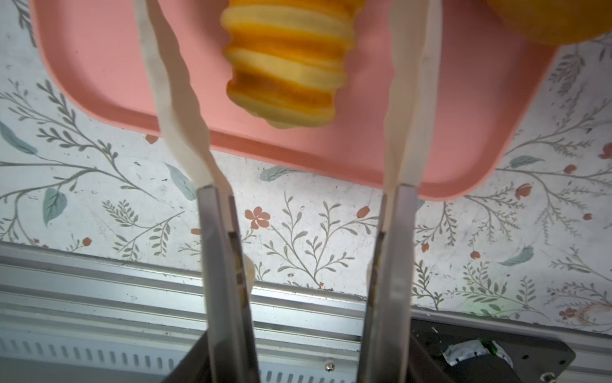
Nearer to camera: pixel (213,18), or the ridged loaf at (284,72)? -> the ridged loaf at (284,72)
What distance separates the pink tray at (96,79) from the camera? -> 128 millimeters
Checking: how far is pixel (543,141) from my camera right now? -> 147 millimeters
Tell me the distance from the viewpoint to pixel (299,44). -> 85 millimeters
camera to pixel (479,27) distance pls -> 120 millimeters
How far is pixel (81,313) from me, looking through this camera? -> 202 millimeters
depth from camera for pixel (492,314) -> 207 millimeters
